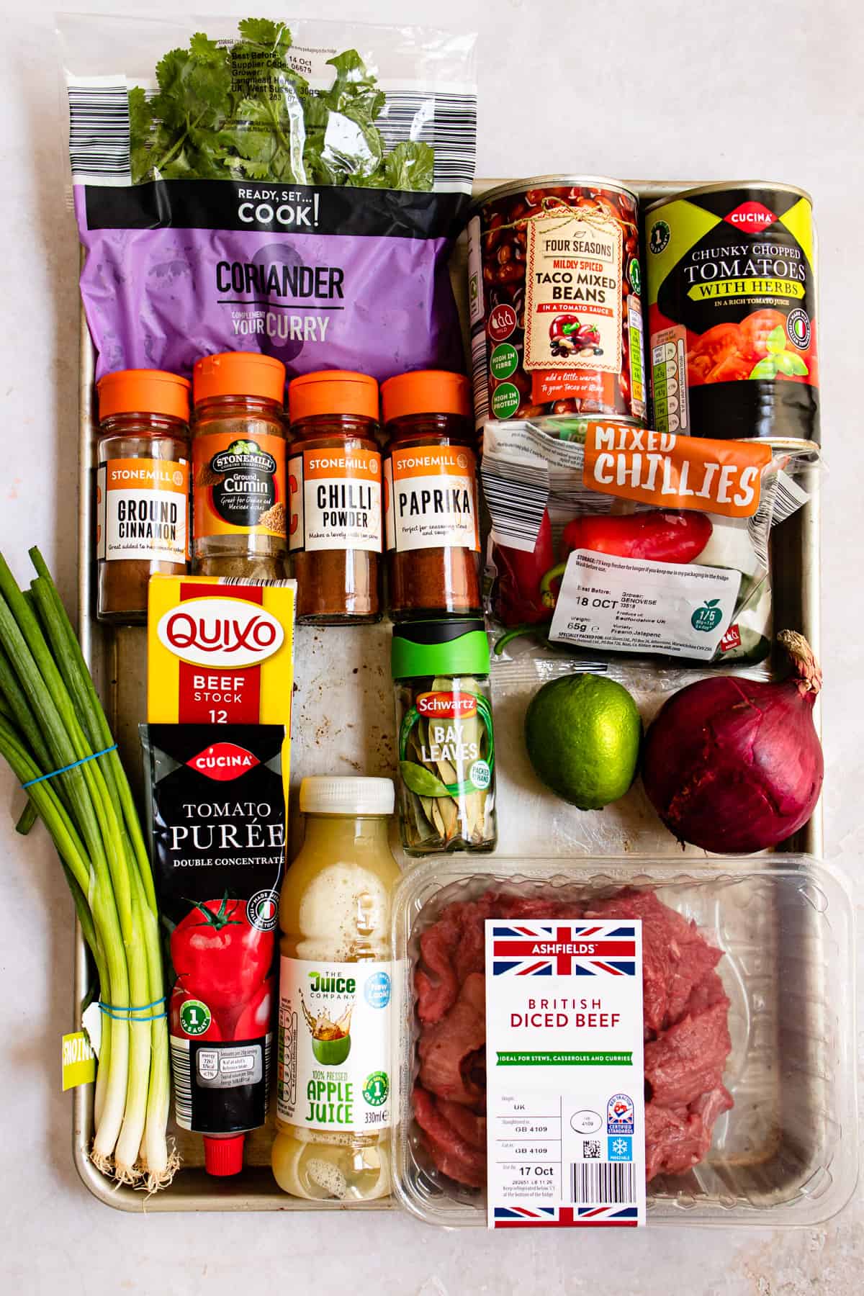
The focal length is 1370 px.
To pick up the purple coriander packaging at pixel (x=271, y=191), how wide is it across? About 17.3 centimetres.
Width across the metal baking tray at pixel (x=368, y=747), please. About 37.2 centimetres.
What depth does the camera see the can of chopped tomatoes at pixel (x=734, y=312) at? About 57.1 centimetres.
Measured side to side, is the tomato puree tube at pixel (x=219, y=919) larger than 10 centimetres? No.
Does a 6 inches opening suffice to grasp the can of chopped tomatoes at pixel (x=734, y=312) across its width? Yes.
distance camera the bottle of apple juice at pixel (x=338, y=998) About 55.5 centimetres.
